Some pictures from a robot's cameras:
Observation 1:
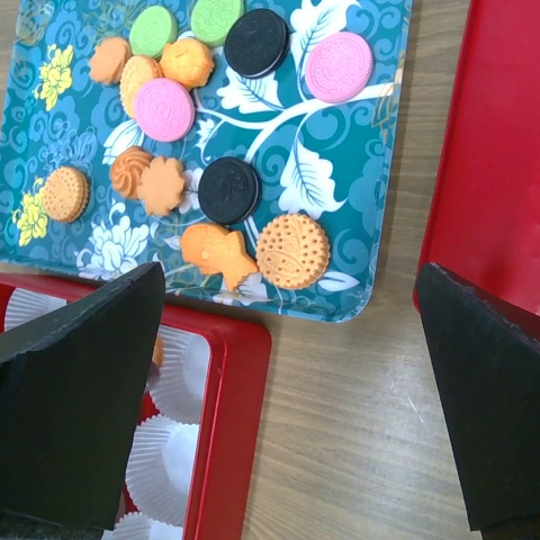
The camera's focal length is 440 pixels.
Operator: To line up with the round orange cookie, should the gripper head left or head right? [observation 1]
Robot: left
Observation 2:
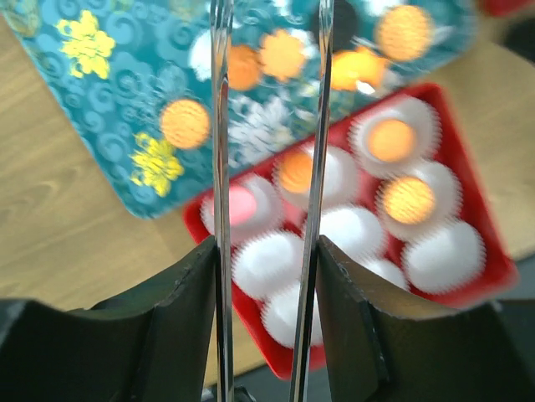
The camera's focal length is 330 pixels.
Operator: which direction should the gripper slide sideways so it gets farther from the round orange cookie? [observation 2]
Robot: right
